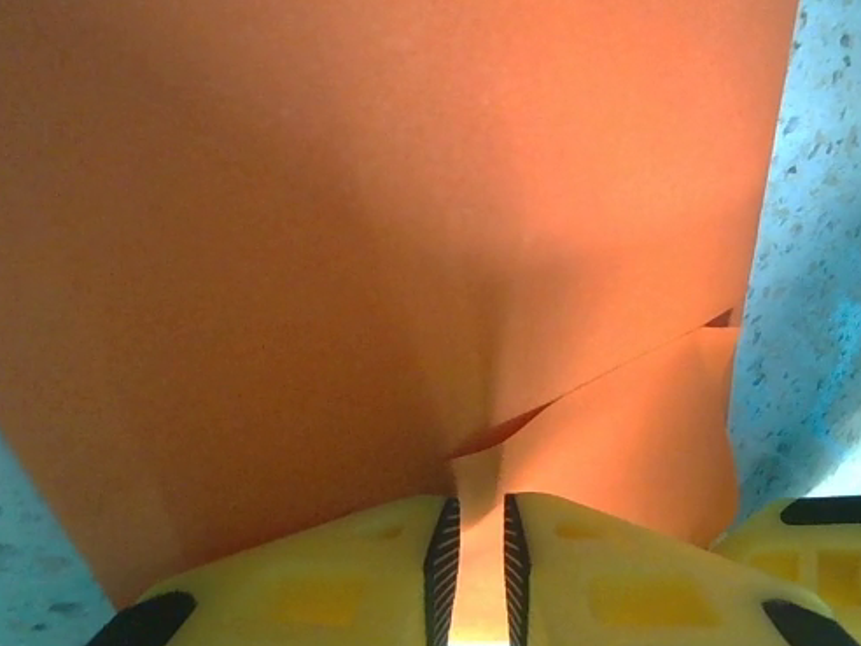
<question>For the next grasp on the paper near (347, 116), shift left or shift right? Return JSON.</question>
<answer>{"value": "left"}</answer>
